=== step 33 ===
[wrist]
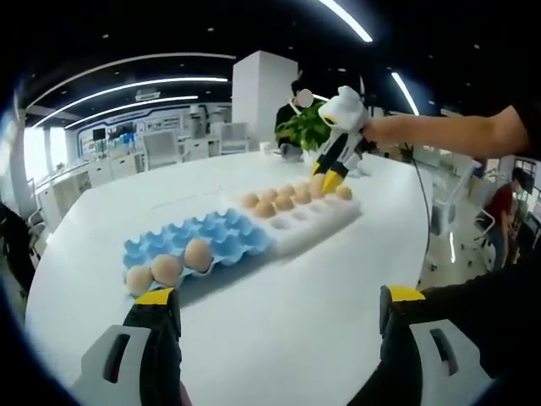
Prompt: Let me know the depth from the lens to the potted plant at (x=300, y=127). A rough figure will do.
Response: 793mm

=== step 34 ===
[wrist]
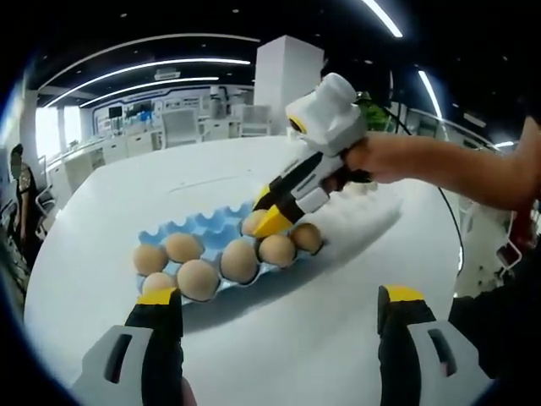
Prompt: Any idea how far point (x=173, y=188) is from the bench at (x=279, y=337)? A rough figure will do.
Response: 421mm

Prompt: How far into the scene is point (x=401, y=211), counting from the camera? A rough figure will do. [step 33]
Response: 456mm

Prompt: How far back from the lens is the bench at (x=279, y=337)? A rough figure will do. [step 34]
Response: 145mm

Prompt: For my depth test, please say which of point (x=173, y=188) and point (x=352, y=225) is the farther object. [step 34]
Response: point (x=173, y=188)

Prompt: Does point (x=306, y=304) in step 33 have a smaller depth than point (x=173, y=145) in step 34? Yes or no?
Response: yes

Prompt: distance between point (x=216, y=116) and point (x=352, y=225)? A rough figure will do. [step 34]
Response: 3428mm

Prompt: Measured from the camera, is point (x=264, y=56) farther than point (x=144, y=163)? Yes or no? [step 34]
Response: yes

